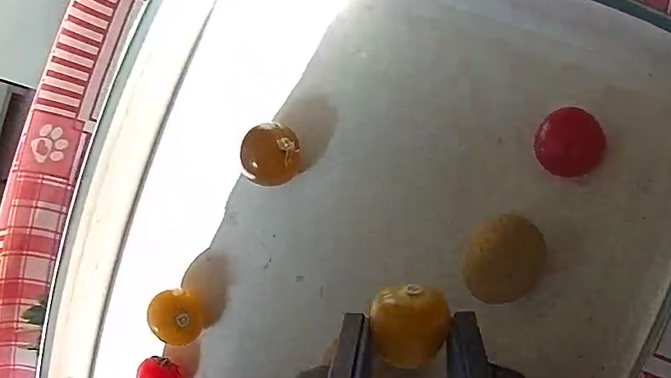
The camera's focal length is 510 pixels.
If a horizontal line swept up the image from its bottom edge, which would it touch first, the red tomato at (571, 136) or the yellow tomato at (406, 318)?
the yellow tomato

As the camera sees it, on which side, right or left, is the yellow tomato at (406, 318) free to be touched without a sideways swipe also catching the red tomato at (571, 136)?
left

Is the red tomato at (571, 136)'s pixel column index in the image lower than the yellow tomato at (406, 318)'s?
no

